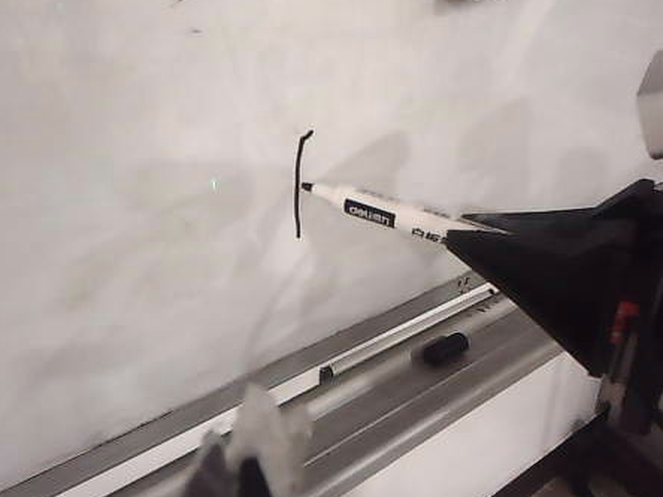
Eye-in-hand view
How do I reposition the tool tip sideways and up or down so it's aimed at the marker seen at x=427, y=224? Go 7.9 centimetres to the right and 1.5 centimetres up.
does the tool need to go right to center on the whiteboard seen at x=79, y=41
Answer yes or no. No
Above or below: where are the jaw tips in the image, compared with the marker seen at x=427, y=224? The jaw tips appear below the marker seen at x=427, y=224 in the image.
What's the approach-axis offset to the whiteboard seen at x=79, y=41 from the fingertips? The whiteboard seen at x=79, y=41: 10.8 centimetres.
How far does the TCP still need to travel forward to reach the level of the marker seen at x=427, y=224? Estimated 13.3 centimetres.
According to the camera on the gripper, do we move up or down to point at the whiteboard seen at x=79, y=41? It's up.
